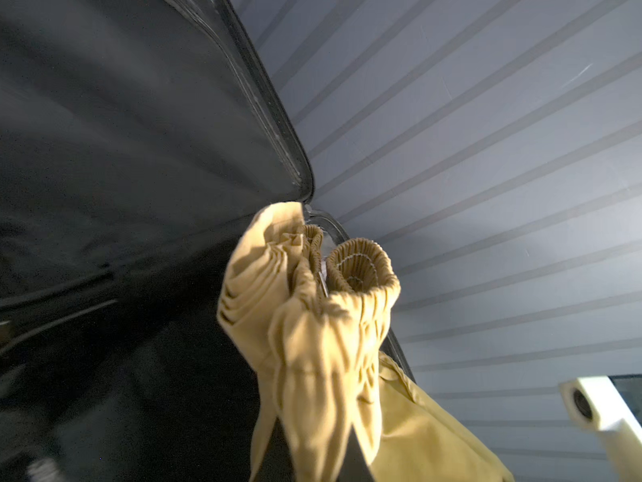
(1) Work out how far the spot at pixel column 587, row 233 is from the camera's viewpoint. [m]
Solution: 0.32
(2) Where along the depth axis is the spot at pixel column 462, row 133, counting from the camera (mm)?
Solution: 347
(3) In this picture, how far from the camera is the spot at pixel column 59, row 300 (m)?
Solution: 0.13
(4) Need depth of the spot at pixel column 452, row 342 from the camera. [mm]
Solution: 444
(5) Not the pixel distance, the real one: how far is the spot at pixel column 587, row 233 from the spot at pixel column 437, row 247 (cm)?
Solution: 16
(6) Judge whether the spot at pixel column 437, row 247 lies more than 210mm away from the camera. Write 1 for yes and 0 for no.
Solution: 1
